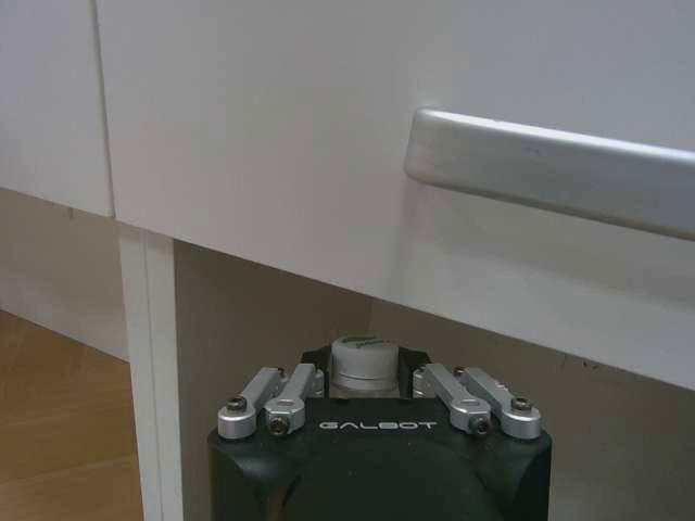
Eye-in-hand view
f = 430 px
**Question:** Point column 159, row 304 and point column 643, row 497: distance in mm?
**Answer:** The distance is about 581 mm.

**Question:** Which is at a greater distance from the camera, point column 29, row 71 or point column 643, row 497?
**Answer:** Point column 643, row 497, by depth.

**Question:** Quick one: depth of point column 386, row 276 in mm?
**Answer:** That's 155 mm.

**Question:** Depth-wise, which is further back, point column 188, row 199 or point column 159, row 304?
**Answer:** It's point column 159, row 304.

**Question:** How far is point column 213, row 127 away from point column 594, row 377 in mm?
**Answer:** It's about 511 mm.

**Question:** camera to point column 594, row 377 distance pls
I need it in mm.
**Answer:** I'd say 492 mm.

